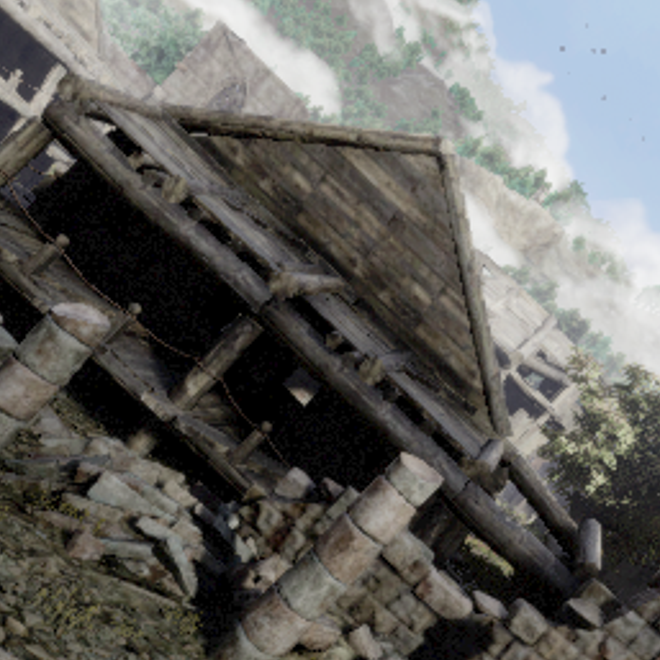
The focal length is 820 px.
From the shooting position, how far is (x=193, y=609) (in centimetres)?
864

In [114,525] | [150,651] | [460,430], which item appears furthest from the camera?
[460,430]

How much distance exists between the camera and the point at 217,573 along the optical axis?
9.33 meters

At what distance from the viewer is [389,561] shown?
399 inches

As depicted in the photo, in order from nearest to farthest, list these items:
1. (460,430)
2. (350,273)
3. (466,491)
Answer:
(466,491)
(460,430)
(350,273)

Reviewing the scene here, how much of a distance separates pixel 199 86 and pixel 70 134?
34.4 meters

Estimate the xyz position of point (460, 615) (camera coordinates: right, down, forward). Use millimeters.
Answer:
(1690, 3678, 9983)

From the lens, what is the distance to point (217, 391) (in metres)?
15.2

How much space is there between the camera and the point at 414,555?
33.1 ft

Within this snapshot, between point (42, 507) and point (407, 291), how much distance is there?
821 centimetres

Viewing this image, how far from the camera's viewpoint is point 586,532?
1342 centimetres

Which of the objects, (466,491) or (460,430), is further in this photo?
(460,430)

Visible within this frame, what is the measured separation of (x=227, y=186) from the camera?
52.3 ft

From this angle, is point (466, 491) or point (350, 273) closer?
point (466, 491)

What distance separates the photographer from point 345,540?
7641mm

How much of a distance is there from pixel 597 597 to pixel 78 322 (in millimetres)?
7172

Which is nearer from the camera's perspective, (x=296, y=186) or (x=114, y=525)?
(x=114, y=525)

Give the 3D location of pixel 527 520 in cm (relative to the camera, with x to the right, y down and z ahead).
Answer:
(1486, 1425, 5856)

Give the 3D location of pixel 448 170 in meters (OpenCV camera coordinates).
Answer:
(2.22, -2.72, 15.42)

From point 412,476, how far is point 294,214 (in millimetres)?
9115

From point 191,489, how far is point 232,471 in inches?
72.3

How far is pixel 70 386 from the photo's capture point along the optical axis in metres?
15.1

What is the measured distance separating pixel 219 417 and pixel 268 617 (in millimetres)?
6803
